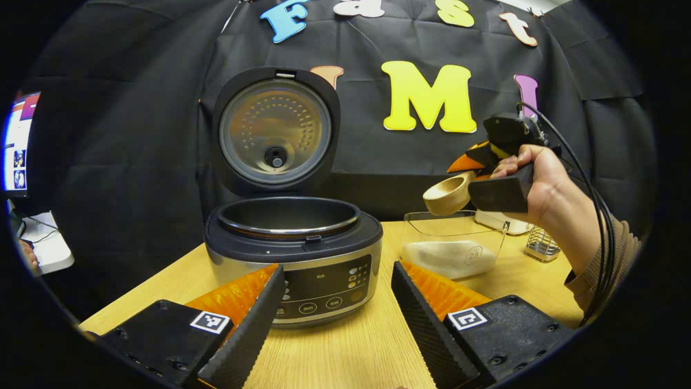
Q: Estimate depth: the rice cooker at (293, 256). Roughly is fine.
A: 17 cm
Q: What's the camera depth reading for the inner pot at (288, 216)? Roughly is fine.
A: 34 cm
Q: Determine the additional camera distance of pixel (227, 161) over pixel (231, 316). Roughly is fine.
A: 22 cm
Q: Pixel (183, 260) is how far from the camera? Roughly is fine.
A: 32 cm
Q: Determine whether pixel (306, 179) is located at a distance greater than 60 cm from the camera.
A: No
Q: What's the depth of pixel (201, 54) in this frame? Roughly is fine.
A: 56 cm
Q: How distant is the rice cooker at (293, 256) from the inner pot at (288, 216)? Roughly is fine.
A: 18 cm
Q: Guess how far pixel (209, 225) is from the lens. Roughly is fine.
A: 20 cm
